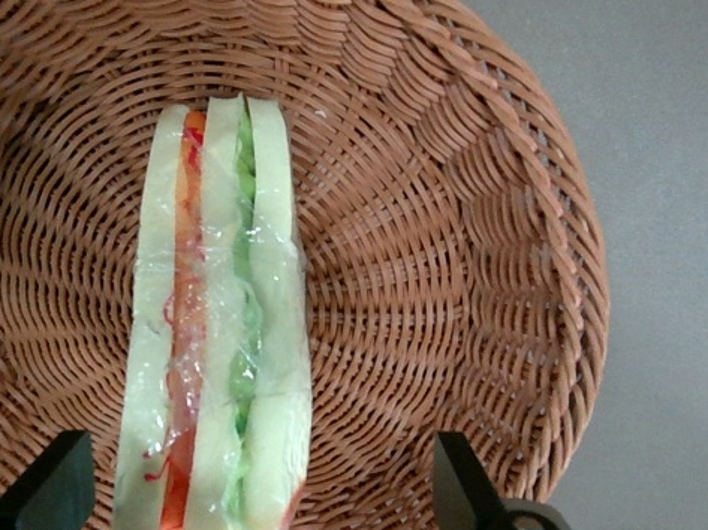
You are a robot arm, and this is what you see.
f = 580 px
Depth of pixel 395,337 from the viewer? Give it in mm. ~254 mm
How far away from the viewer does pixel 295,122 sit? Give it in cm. ~22.8 cm
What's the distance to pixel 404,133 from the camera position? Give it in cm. ~23.2 cm
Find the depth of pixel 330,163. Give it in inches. ~9.1 in
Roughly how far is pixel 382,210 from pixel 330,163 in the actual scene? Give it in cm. ~2.9 cm
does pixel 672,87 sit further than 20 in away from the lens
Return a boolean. False
